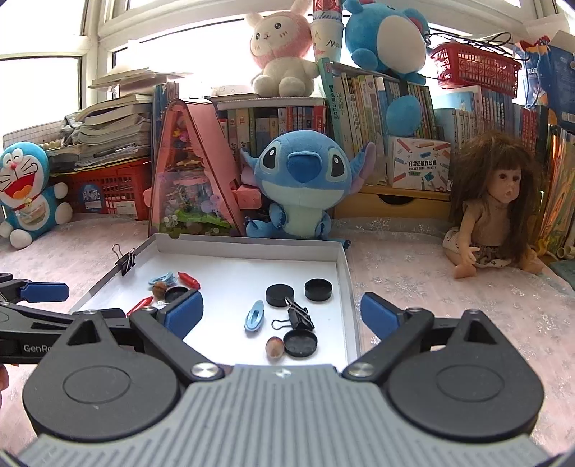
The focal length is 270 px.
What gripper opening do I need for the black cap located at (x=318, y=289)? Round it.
3 cm
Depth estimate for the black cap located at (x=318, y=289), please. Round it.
32 cm
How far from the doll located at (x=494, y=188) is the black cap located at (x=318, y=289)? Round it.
33 cm
